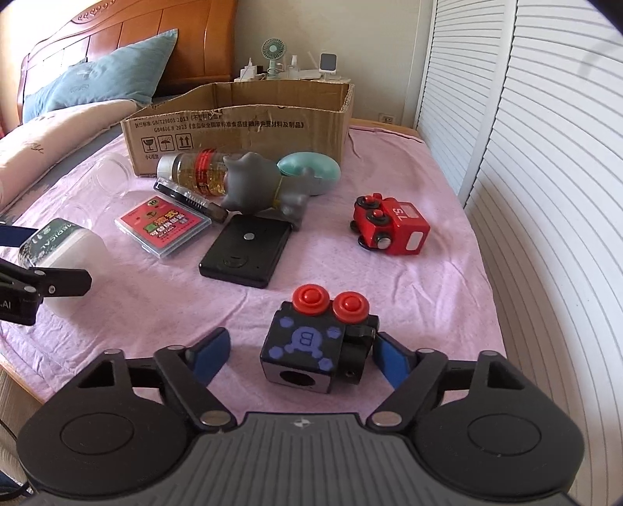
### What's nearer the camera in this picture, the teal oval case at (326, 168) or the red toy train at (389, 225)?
Pretty sure it's the red toy train.

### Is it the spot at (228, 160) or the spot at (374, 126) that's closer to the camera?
That would be the spot at (228, 160).

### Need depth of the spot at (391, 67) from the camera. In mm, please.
It's 1038 mm away.

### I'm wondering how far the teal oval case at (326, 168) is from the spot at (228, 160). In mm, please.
Estimated: 83 mm.

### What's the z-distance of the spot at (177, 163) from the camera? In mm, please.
246 mm, roughly.

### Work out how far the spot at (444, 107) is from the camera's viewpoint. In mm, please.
Its depth is about 811 mm.

